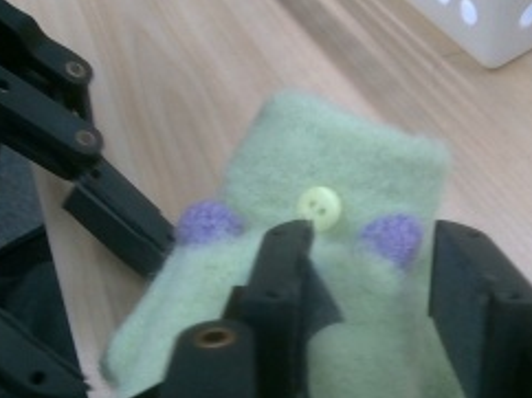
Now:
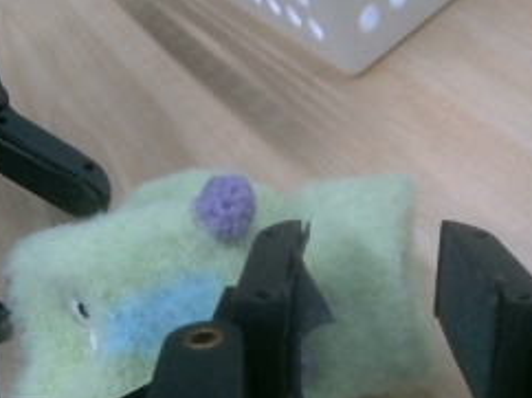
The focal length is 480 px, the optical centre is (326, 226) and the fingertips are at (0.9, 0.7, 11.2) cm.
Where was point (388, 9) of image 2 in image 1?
out of view
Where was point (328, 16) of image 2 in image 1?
[493, 3]
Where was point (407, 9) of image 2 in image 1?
out of view
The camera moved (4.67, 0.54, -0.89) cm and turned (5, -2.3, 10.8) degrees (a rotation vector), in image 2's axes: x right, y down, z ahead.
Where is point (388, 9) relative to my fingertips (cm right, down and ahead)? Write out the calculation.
In image 1: out of view, so can't triangulate
Depth ≈ 17.6 cm
Right of the camera = (x - centre x) · depth / focal length = (388 - 326) · 17.6 / 480 = 2.3 cm
Down from the camera = (y - centre y) · depth / focal length = (9 - 226) · 17.6 / 480 = -8.0 cm
From the fingertips = (right, down, depth) - fingertips = (2.3, -8.0, 17.6) - (0.9, 0.7, 11.2) = (1.4, -8.7, 6.4) cm
Would the fingertips close on that exact spot? no
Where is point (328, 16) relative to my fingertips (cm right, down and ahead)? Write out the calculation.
In image 1: (493, 3)
Lens distortion: small
With the camera's turn undone = (493, 3) rotated by (-5, 2.3, -10.8) degrees = (468, 21)
Parallax in x = 468 - 328 = 140 px
Pixels from centre = 468 - 326 = 142 px
Depth = (focal length · move right - pixels from centre · move ahead) / parallax = (480 · 4.67 - 142 · (-0.89)) / 140 = (2241.6 - (-126.38)) / 140 = 2367.98 / 140 = 16.9 cm
Right of the camera = (x - centre x) · depth / focal length = (328 - 326) · 16.9 / 480 = 0.1 cm
Down from the camera = (y - centre y) · depth / focal length = (16 - 226) · 16.9 / 480 = -7.4 cm
From the fingertips = (right, down, depth) - fingertips = (0.1, -7.4, 16.9) - (0.9, 0.7, 11.2) = (-0.8, -8.1, 5.7) cm
Would the fingertips close on that exact spot? no
